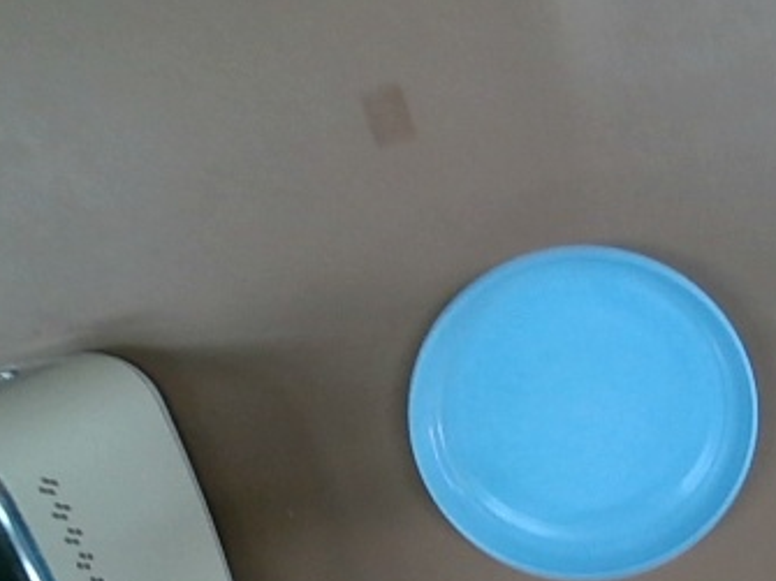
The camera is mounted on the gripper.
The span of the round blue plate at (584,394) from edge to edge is 19.9 cm.
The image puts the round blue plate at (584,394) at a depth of 52.7 cm.
